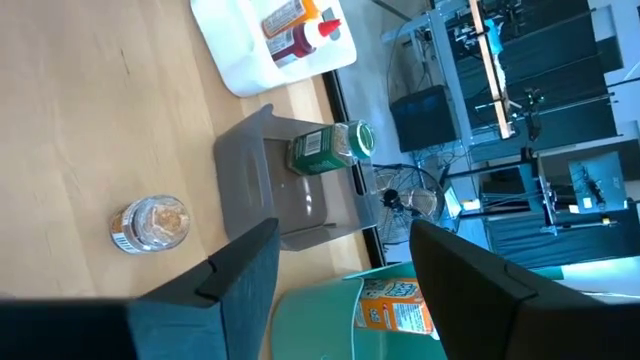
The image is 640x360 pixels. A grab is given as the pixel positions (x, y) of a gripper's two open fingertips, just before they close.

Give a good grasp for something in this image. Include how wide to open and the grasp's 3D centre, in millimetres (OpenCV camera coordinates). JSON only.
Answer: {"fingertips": [[304, 229], [309, 252]], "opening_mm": 29, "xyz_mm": [-13, 74, 384]}

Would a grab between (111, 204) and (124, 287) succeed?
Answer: No

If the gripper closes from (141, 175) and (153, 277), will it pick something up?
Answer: Yes

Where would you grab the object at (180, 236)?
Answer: [[140, 185], [155, 265]]

